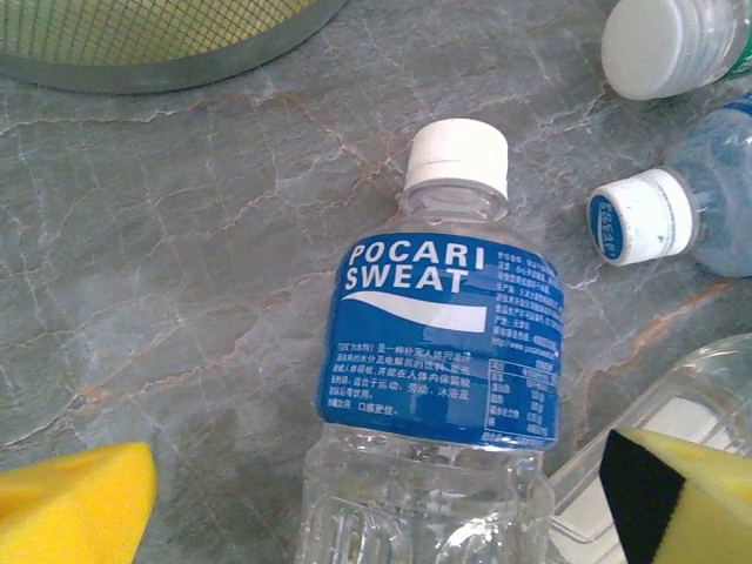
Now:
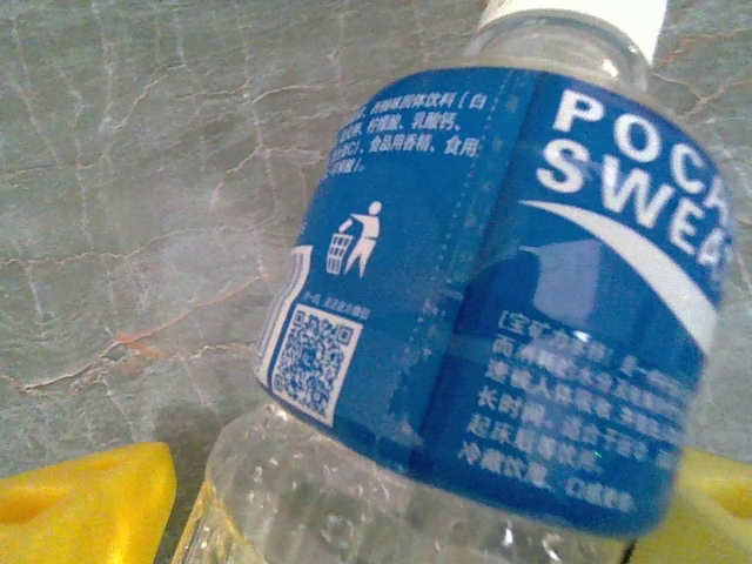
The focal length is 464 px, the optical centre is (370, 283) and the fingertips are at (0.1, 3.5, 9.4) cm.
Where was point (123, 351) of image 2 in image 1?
[83, 401]
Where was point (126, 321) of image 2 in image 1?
[82, 378]
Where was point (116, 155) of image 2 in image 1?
[56, 259]
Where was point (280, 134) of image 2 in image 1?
[178, 224]
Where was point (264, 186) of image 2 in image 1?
[173, 262]
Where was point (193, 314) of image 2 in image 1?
[134, 362]
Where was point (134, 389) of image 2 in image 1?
[96, 427]
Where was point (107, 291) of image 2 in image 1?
[63, 359]
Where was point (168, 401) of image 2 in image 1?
[124, 429]
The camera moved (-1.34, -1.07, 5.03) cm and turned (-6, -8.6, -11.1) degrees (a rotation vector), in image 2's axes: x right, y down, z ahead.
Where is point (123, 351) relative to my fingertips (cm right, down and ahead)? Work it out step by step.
Same point in image 1: (83, 401)
Lens distortion: small
Corrected for the turn = (83, 401) rotated by (6, 8.6, 11.1) degrees = (164, 298)
Parallax in y = 298 − 351 = -53 px
Pixels from centre = 298 − 283 = 15 px
Depth = (focal length × move down − pixels from centre × move ahead) ÷ parallax = (464 × (-1.07) − 15 × 5.03) ÷ (-53) = (-496.48 − 75.45) ÷ (-53) = -571.93 ÷ (-53) = 10.8 cm
Right of the camera = (x − centre x) × depth ÷ focal length = (123 − 370) × 10.8 ÷ 464 = -5.7 cm
Down from the camera = (y − centre y) × depth ÷ focal length = (351 − 283) × 10.8 ÷ 464 = 1.6 cm
Offset = (right, down, depth) − fingertips = (-5.7, 1.6, 10.8) − (0.1, 3.5, 9.4) = (-5.8, -1.9, 1.4) cm
Between the fingers? no
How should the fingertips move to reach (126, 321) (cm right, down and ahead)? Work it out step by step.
Same point in image 1: (82, 378)
Lens distortion: small
Corrected for the turn = (82, 378) rotated by (6, 8.6, 11.1) degrees = (166, 278)
Parallax in y = 278 − 321 = -43 px
Pixels from centre = 278 − 283 = -5 px
Depth = (focal length × move down − pixels from centre × move ahead) ÷ parallax = (464 × (-1.07) − (-5) × 5.03) ÷ (-43) = (-496.48 − (-25.15)) ÷ (-43) = -471.33 ÷ (-43) = 11.0 cm
Right of the camera = (x − centre x) × depth ÷ focal length = (126 − 370) × 11.0 ÷ 464 = -5.8 cm
Down from the camera = (y − centre y) × depth ÷ focal length = (321 − 283) × 11.0 ÷ 464 = 0.9 cm
Offset = (right, down, depth) − fingertips = (-5.8, 0.9, 11.0) − (0.1, 3.5, 9.4) = (-5.9, -2.6, 1.6) cm
Between the fingers? no
